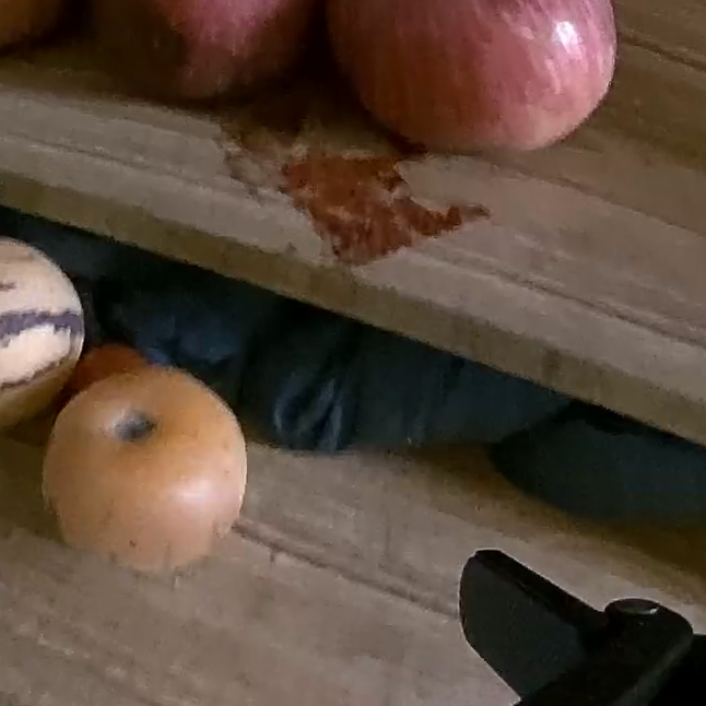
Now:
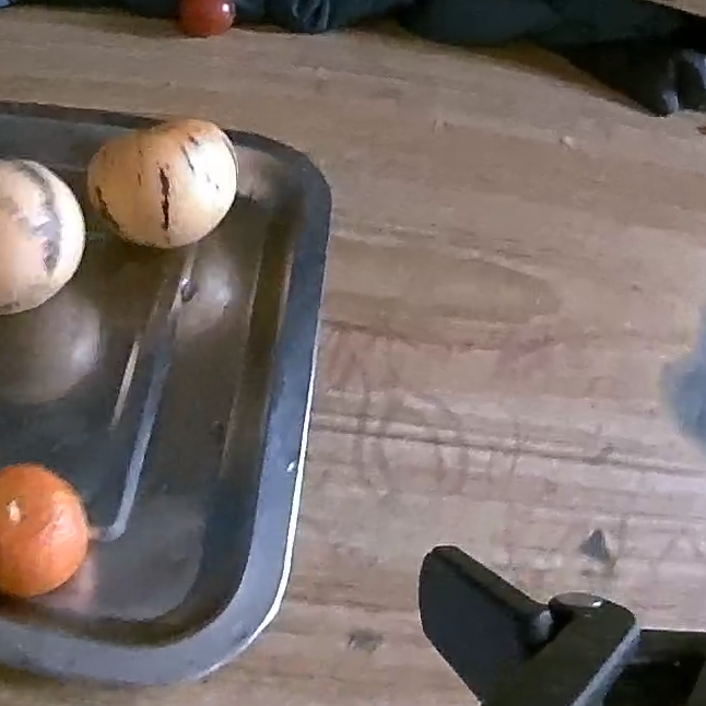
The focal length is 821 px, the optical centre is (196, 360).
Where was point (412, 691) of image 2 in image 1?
out of view
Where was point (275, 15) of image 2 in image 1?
[254, 405]
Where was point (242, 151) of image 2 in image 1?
out of view
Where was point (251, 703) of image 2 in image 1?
out of view
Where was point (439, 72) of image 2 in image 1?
hidden
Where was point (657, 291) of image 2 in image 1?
out of view
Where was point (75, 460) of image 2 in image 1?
out of view
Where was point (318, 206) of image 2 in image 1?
out of view
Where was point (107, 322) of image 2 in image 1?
out of view
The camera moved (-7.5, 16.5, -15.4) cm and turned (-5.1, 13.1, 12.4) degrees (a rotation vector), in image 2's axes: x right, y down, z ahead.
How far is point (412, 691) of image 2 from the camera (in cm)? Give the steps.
Same point in image 1: out of view, so can't triangulate
Depth by eye ≈ 19.4 cm
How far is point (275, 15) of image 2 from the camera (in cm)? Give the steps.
Same point in image 1: (254, 405)
Lens distortion: too large to triangulate
Depth by eye ≈ 37.5 cm
